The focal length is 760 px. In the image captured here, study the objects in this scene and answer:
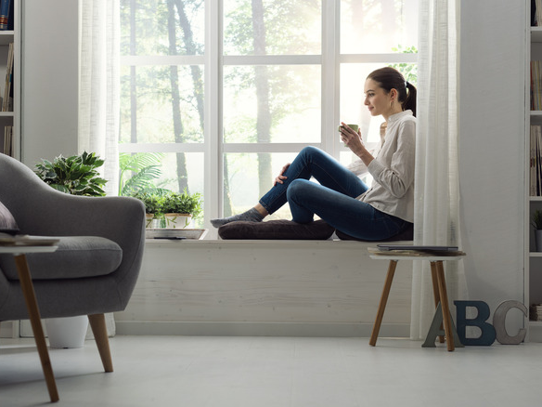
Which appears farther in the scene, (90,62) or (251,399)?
(90,62)

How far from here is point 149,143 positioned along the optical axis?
4.24 meters

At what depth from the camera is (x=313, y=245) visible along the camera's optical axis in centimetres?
363

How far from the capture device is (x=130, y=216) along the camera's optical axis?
268 cm

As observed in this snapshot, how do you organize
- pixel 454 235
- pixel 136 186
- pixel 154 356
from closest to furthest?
pixel 154 356 < pixel 454 235 < pixel 136 186

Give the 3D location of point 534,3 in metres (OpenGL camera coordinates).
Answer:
(1.26, 0.96, -3.69)

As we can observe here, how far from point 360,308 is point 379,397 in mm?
1432

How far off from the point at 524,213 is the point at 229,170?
1.57 metres

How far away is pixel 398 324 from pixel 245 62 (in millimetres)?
1658

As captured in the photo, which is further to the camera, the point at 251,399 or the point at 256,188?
the point at 256,188

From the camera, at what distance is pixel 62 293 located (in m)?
2.37

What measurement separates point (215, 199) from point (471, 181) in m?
1.39

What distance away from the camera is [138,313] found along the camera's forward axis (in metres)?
3.68

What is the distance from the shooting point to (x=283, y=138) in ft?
13.9

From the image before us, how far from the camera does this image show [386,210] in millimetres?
3625

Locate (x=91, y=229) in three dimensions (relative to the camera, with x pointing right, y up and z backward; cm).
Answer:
(-64, -9, -272)

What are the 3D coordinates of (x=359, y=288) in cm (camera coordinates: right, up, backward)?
(42, -40, -362)

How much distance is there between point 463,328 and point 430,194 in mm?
613

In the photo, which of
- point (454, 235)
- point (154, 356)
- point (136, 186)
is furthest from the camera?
point (136, 186)

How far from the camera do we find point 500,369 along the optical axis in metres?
2.75

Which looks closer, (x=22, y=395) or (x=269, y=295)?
(x=22, y=395)

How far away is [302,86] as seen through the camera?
423 centimetres

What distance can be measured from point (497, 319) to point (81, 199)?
6.27ft
